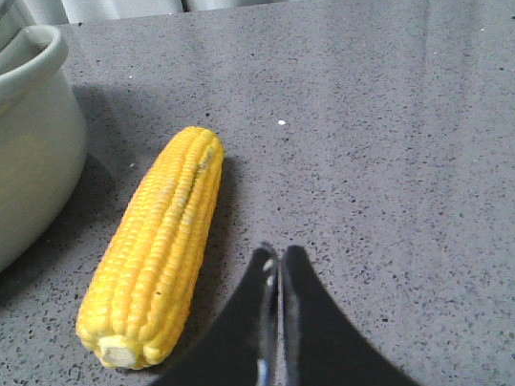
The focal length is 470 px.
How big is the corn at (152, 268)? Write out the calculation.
Actual size ≈ 15.1 cm
Edge pixels: (110, 366), (212, 132)
Apparent size = √((212 - 110)² + (366 - 132)²) = 255 px
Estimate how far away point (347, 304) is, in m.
0.24
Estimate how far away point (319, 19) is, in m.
0.51
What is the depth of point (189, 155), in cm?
28.3
